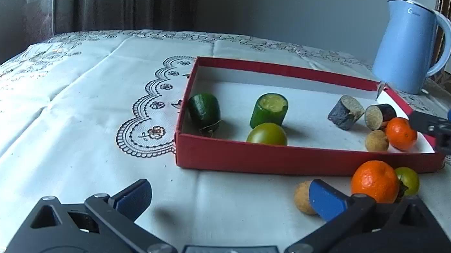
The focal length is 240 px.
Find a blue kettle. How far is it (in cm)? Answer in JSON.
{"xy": [405, 53], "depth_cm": 45.1}
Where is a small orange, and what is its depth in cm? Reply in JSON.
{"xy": [374, 179], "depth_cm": 16.0}
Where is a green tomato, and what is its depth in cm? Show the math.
Pixel: (269, 132)
Endpoints: (250, 131), (285, 134)
Size in pixels = √((285 − 250)² + (134 − 131)²) = 35 px
Actual size ≈ 2.9 cm
Distance from the camera = focal length × actual size / size in pixels = 240 × 2.9 / 35 = 19.9 cm
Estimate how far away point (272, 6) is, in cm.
111.8
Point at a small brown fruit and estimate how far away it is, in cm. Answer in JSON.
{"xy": [301, 195], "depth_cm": 16.1}
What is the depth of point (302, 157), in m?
0.18
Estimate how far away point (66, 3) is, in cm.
55.4
